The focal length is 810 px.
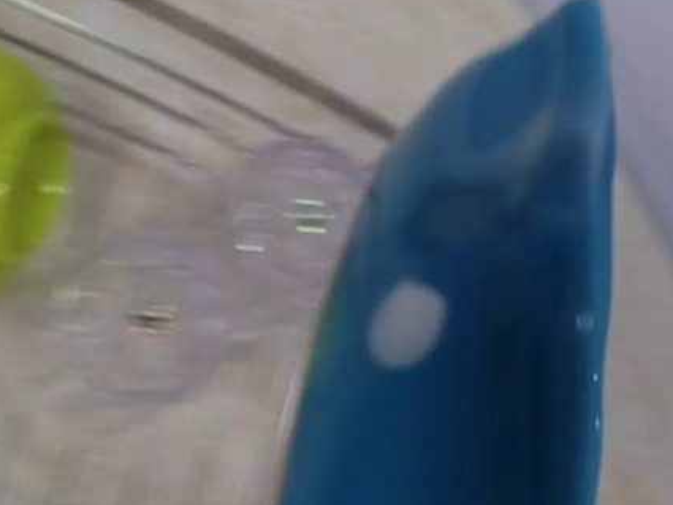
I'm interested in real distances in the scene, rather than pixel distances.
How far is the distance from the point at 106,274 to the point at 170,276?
0.078 ft

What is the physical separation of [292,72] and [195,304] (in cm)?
21.9

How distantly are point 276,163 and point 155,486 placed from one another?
0.174 metres

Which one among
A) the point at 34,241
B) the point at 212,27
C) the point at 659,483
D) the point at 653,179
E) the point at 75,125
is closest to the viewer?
the point at 34,241

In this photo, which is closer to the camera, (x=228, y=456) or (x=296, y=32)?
(x=228, y=456)

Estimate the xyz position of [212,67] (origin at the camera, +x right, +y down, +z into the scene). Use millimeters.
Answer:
(-69, -104, 445)

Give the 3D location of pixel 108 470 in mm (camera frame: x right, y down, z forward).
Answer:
(-109, 104, 371)

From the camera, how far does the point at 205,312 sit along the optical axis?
29.4 centimetres

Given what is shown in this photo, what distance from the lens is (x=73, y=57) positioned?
404mm

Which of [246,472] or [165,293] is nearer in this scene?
[165,293]

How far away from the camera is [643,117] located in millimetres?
611

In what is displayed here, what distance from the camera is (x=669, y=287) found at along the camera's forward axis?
614 millimetres

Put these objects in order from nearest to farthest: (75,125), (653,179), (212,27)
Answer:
(75,125) → (212,27) → (653,179)

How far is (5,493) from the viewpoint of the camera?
1.128 ft

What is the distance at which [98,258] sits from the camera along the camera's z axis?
0.277 meters

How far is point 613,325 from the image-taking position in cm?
57.1

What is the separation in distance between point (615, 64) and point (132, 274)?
458 mm

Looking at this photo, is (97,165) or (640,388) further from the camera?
(640,388)

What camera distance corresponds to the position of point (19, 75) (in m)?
0.290

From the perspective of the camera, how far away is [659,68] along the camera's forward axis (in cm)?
57.7

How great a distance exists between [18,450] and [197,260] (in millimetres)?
140

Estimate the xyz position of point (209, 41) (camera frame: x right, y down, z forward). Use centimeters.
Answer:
(-7.1, -11.9, 44.7)

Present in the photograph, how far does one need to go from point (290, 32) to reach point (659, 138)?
316mm
